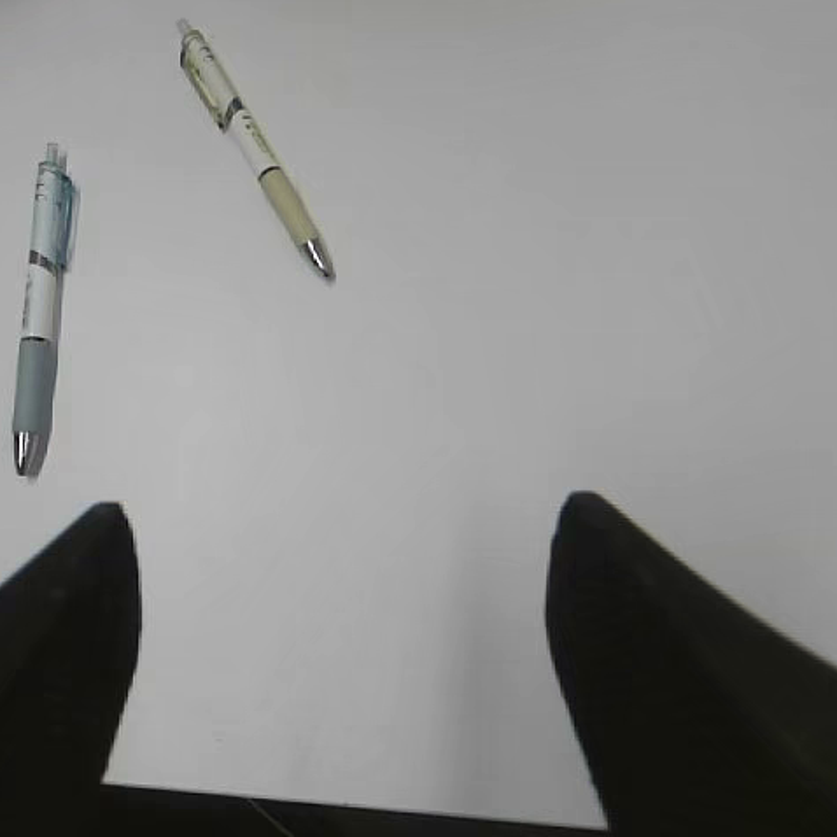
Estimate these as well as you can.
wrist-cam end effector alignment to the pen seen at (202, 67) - left: 0.058 metres and up: 0.043 metres
